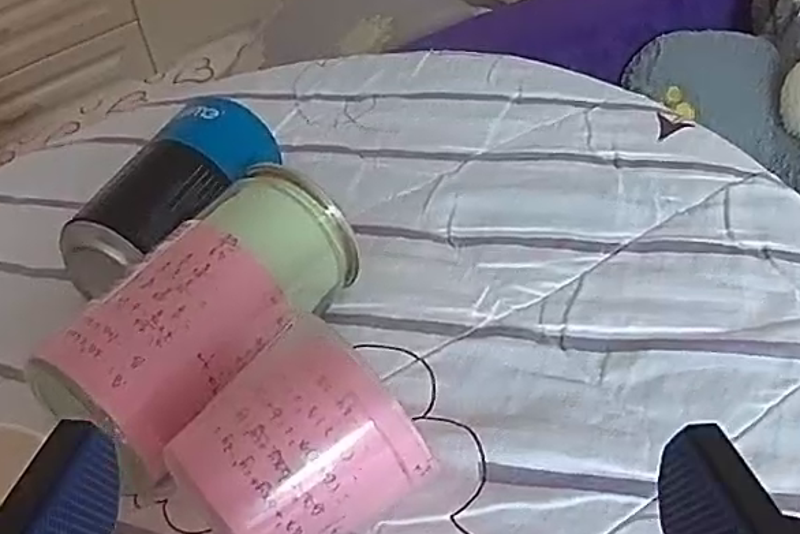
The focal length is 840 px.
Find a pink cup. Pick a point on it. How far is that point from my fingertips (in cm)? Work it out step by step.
Where the fingertips would meet: pixel (393, 448), depth ≈ 12.9 cm
Pink cup: pixel (305, 448), depth ≈ 24.2 cm
Ahead = object depth - fingertip depth = 24.2 - 12.9 = 11.3 cm
Right of the fingertips ≈ -2.5 cm
Down from the fingertips ≈ 3.2 cm
Total distance = √(ahead² + right² + down²) = √(11.3² + (-2.5)² + 3.2²) = 12.0 cm
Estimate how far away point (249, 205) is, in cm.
33.6
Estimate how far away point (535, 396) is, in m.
0.304
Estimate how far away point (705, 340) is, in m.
0.307
